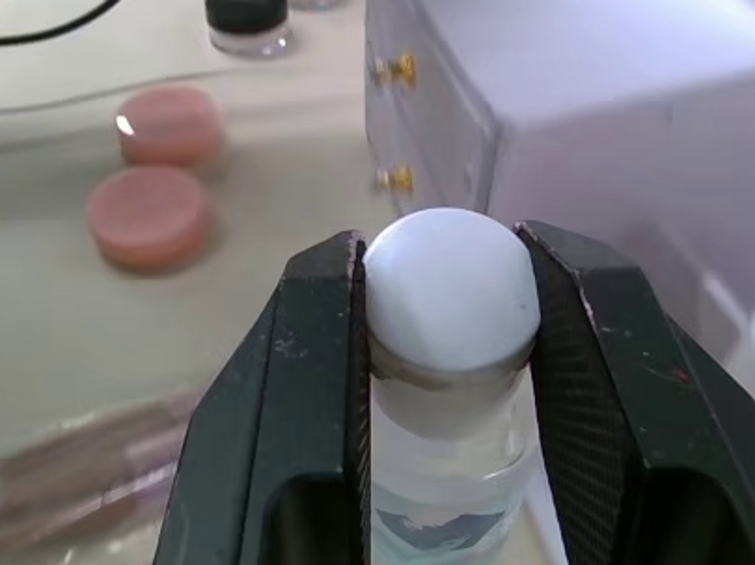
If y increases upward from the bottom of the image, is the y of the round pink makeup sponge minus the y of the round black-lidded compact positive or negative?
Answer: negative
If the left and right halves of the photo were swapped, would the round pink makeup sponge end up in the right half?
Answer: yes
